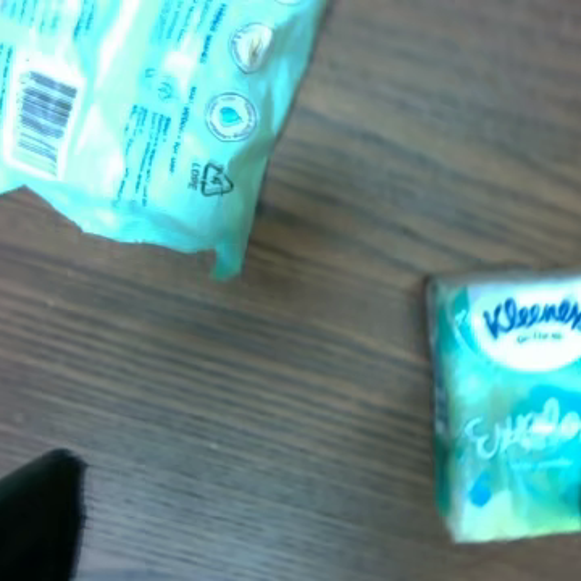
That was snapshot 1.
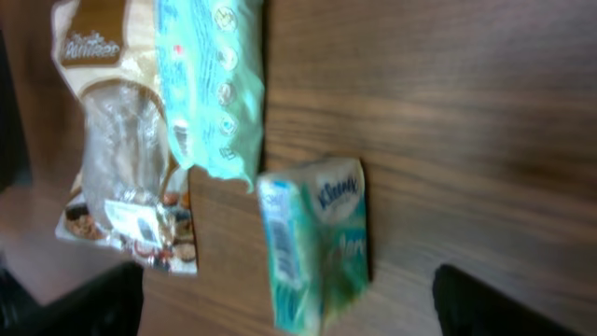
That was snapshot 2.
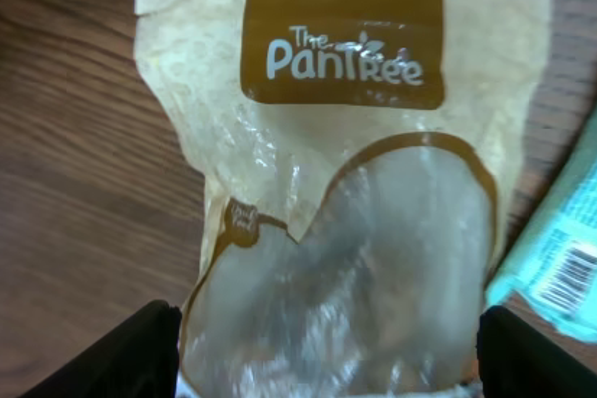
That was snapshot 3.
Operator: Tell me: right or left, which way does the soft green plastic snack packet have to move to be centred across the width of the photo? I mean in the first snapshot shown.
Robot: right
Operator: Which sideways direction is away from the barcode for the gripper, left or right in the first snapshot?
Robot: right
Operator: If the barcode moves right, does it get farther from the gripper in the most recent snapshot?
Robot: yes
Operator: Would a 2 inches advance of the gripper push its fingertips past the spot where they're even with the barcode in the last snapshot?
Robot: no
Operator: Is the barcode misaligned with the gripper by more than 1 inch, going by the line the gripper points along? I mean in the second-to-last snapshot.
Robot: no
